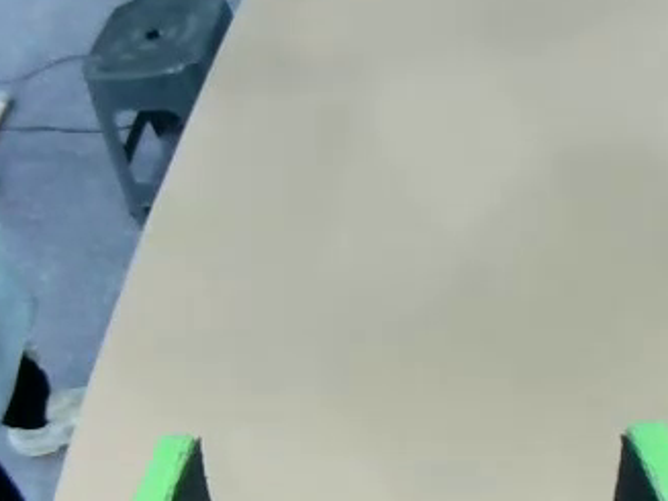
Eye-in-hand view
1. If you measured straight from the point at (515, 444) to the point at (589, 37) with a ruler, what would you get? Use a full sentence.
The point at (515, 444) and the point at (589, 37) sit about 32.9 cm from each other.
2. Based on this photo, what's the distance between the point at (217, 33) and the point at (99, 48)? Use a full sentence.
The point at (99, 48) lies at a distance from the point at (217, 33) of about 24.9 cm.
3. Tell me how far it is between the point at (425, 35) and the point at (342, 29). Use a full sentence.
The point at (342, 29) lies at a distance from the point at (425, 35) of about 7.0 cm.
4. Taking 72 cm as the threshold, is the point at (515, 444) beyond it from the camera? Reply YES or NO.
NO
